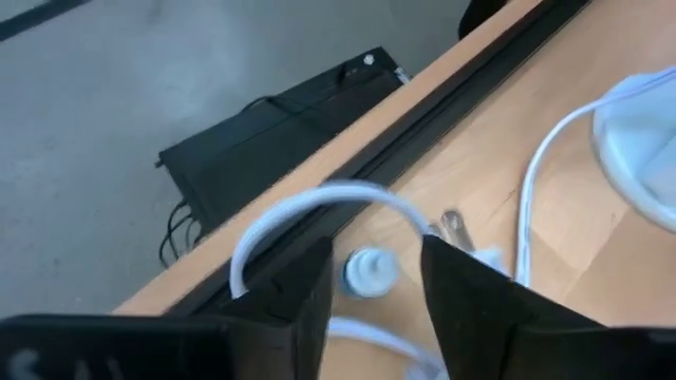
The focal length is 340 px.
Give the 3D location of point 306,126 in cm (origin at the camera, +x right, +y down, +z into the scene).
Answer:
(-5.6, -11.3, 56.3)

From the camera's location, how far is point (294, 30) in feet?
4.02

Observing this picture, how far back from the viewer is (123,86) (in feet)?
3.46

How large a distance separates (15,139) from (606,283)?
132.1cm

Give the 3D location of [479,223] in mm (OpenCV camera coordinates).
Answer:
(71, 15, 176)

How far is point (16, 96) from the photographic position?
1.00 metres

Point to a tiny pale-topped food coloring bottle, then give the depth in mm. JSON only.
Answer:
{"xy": [370, 271], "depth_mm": 153}

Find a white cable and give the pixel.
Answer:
(317,201)

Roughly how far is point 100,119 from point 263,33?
59.4 centimetres

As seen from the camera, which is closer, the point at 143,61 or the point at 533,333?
the point at 533,333

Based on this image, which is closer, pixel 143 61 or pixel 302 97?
pixel 302 97

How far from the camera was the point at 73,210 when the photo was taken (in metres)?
0.90

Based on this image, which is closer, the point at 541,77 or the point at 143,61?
the point at 541,77

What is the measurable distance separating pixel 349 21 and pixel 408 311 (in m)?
1.32

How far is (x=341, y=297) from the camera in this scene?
154 millimetres

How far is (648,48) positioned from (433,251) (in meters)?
0.28

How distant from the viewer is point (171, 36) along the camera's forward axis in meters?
1.15

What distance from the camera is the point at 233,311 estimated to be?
60mm

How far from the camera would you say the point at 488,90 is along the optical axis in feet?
0.64
